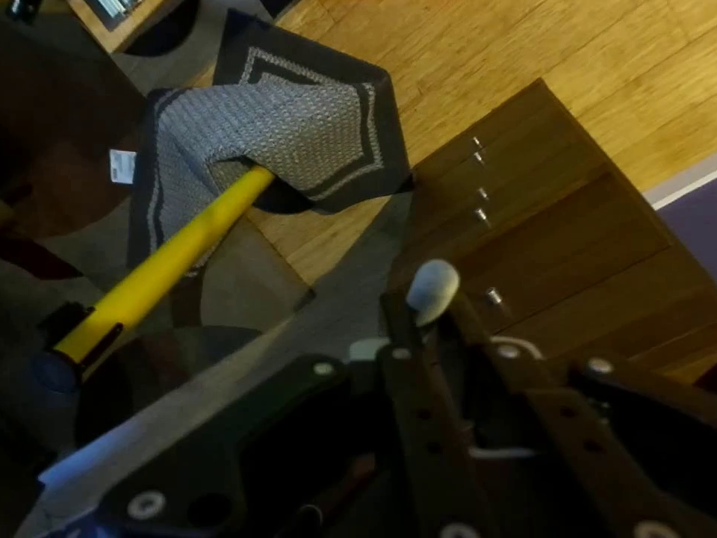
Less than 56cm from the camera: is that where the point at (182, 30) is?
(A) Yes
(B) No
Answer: B
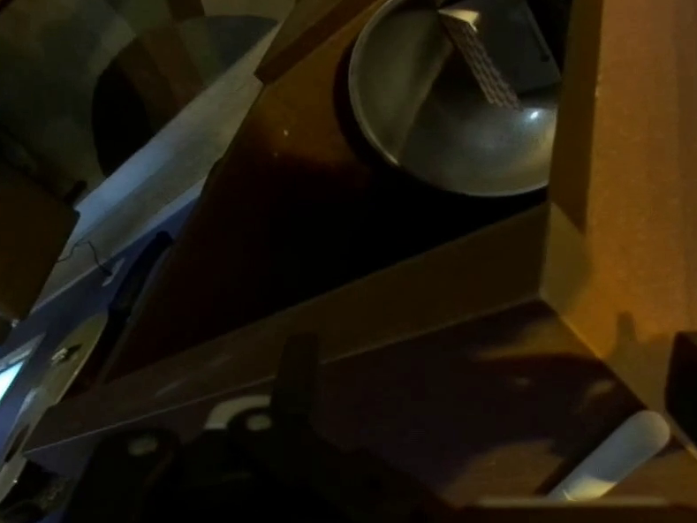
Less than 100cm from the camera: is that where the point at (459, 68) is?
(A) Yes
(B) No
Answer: A
